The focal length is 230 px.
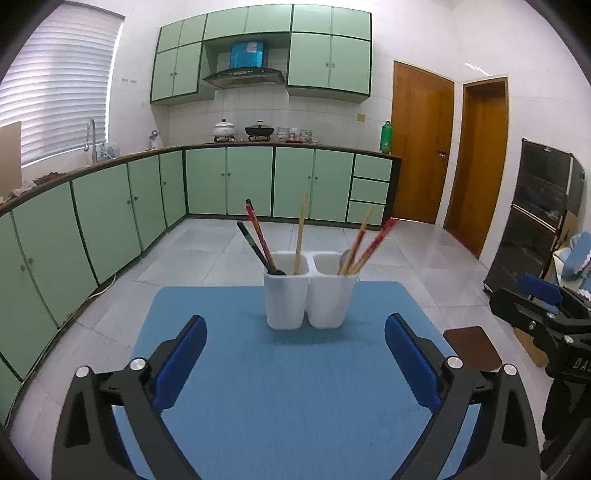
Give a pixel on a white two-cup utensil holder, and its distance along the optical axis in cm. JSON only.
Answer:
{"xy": [310, 295], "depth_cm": 35.4}

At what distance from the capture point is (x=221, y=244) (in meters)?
1.722

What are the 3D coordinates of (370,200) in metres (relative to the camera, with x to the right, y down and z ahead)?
(0.711, -0.476, 2.027)

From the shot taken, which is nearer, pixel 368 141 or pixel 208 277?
pixel 208 277

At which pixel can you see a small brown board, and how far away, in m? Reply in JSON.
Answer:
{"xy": [472, 347], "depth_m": 0.613}

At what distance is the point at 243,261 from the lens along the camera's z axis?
152.6 cm

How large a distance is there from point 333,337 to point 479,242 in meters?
2.435

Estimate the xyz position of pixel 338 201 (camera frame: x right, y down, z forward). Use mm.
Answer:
(403, -464, 2063)

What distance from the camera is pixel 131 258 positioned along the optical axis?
1.312 metres

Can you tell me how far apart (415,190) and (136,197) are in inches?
112.93

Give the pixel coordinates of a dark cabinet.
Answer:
(535,222)

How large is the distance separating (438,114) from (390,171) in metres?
1.236

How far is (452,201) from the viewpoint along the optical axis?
2282 millimetres

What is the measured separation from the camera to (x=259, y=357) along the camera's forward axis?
32.5 cm

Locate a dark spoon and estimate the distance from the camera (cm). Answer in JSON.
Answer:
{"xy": [275, 271], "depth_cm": 33.0}

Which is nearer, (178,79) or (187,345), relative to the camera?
(187,345)

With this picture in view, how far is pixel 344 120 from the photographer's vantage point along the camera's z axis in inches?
83.95

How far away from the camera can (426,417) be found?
0.221 m

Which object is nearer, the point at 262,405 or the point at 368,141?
the point at 262,405

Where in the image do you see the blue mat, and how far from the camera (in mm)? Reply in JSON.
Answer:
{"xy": [280, 377], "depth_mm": 297}

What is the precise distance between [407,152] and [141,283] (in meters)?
2.846

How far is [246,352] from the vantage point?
0.330 metres
